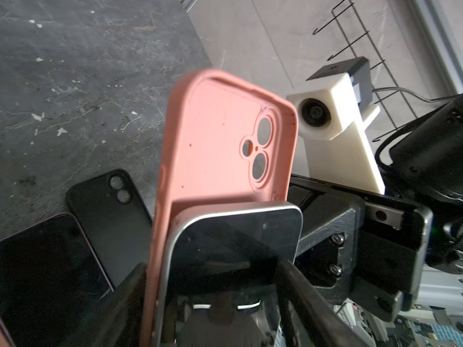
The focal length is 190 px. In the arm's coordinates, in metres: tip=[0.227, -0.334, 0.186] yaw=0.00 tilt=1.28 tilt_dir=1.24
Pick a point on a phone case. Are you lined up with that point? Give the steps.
Phone case: pixel (216, 144)
Spot straight below the gripper: (84, 301)
Error right in the image ~ -0.037 m (as if seen from straight overhead; perspective puts the point's pixel right of the landing spot)
Error up in the image ~ 0.033 m
Image right, in the arm's axes = (cos(yaw), sin(yaw)) = (cos(0.00), sin(0.00)) = (1.000, 0.000)
Image up, in the arm's axes = (-sin(yaw), cos(yaw)) = (0.000, 1.000)
Move = error right * image right + error up * image up = -0.037 * (1.000, 0.000) + 0.033 * (0.000, 1.000) = (-0.037, 0.033) m
Goal = tip + move = (0.227, -0.334) + (-0.037, 0.033) = (0.190, -0.301) m
Distance to move = sqrt((-0.037)**2 + 0.033**2) = 0.050 m
Lined up (within 0.02 m)? 0.050 >= 0.02, so no
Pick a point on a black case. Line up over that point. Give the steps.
Black case: pixel (110, 204)
Spot straight below the gripper: (84, 301)
Error right in the image ~ -0.007 m (as if seen from straight overhead; perspective puts the point's pixel right of the landing spot)
Error up in the image ~ 0.092 m
Image right, in the arm's axes = (cos(yaw), sin(yaw)) = (cos(0.00), sin(0.00)) = (1.000, 0.000)
Image up, in the arm's axes = (-sin(yaw), cos(yaw)) = (0.000, 1.000)
Move = error right * image right + error up * image up = -0.007 * (1.000, 0.000) + 0.092 * (0.000, 1.000) = (-0.007, 0.092) m
Goal = tip + move = (0.227, -0.334) + (-0.007, 0.092) = (0.220, -0.242) m
Distance to move = sqrt((-0.007)**2 + 0.092**2) = 0.092 m
Lined up before moving (within 0.02 m)? 0.092 >= 0.02, so no
